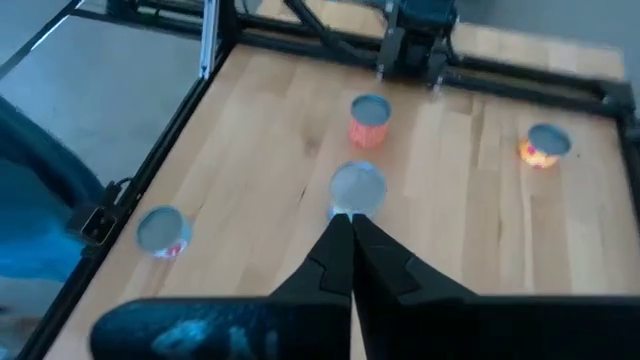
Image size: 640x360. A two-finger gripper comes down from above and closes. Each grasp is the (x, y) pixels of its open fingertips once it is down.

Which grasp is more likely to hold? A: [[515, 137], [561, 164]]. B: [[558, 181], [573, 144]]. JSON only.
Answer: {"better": "A", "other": "slips"}

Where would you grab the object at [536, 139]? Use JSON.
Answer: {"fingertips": [[517, 132], [563, 165]]}

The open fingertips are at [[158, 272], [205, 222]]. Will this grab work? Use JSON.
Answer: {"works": false, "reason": "slips"}

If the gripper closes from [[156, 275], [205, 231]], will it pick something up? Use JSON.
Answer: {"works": false, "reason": "slips"}

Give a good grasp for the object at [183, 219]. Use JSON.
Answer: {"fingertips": [[142, 259], [190, 211]]}

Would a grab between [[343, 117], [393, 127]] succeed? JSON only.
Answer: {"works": true}

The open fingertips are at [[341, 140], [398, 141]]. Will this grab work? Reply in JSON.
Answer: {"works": false, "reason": "slips"}

